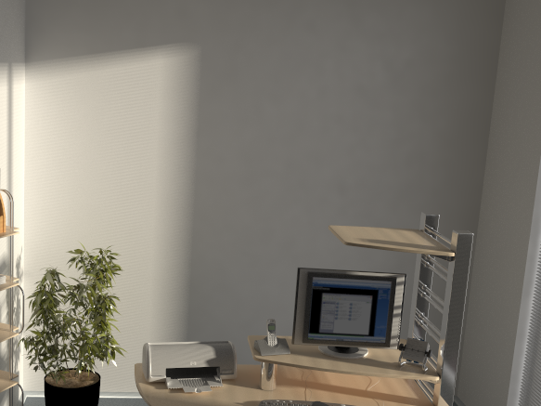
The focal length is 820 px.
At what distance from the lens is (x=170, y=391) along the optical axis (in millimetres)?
3753

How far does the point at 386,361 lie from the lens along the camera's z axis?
3.88 meters

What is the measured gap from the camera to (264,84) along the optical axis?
5275 mm

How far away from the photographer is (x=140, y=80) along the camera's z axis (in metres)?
5.18

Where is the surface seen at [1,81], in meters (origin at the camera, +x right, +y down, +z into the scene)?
(-1.40, -0.63, 4.36)

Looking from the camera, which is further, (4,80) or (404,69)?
(404,69)

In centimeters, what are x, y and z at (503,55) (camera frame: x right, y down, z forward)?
(151, -96, 537)

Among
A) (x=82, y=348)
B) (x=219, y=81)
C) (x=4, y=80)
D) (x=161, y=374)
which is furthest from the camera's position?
(x=219, y=81)

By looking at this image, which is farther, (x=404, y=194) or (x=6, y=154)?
(x=404, y=194)

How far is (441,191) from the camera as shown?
218 inches

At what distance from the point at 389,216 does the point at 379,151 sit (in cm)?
44

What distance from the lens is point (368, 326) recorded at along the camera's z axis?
12.8 feet

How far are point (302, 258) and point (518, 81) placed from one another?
178cm

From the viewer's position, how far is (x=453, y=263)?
3.65 metres

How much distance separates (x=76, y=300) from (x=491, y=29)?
3.15 m

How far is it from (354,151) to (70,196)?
6.06 feet

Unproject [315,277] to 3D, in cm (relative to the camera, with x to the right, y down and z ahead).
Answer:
(21, 35, 385)

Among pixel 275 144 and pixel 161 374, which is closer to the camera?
pixel 161 374

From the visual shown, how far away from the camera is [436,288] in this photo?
565 cm

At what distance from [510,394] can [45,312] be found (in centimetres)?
283

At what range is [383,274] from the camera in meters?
3.87

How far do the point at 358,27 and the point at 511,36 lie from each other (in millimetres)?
974

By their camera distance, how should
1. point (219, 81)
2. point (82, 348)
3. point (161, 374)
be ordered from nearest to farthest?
1. point (161, 374)
2. point (82, 348)
3. point (219, 81)
